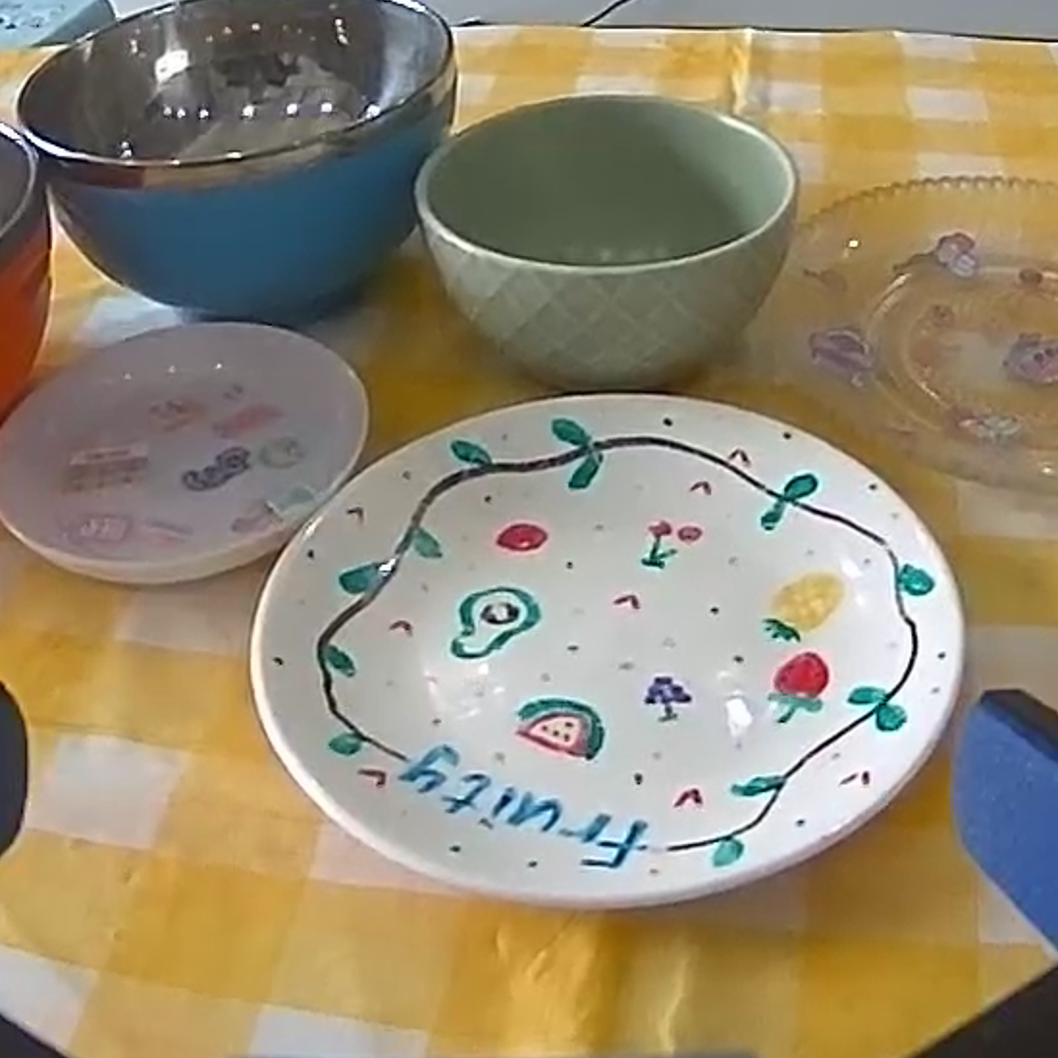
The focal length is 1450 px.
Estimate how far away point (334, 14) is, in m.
0.428
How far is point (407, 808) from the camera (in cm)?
25.2
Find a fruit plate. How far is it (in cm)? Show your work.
Location: (606, 644)
Edges: (249, 653), (966, 653)
Span in the image = 966 - 249 = 717 px
Real span ≈ 14.2 cm
Distance = focal length · real span / span in the image = 1450 · 14.2 / 717 = 28.7 cm
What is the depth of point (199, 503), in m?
0.337
